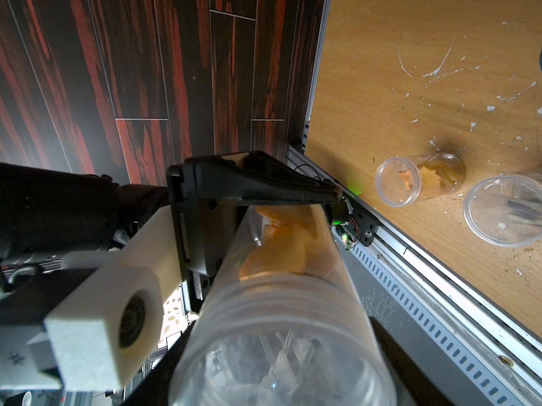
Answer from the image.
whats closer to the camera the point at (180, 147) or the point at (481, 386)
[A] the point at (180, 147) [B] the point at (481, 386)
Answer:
B
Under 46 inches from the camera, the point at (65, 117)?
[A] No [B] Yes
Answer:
B
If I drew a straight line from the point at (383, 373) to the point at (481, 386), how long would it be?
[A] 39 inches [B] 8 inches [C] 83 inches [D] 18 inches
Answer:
D
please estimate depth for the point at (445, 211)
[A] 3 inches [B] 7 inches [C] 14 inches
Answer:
C
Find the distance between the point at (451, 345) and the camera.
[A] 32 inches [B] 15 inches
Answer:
B
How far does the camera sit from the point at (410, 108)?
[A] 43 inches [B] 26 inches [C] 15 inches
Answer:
C
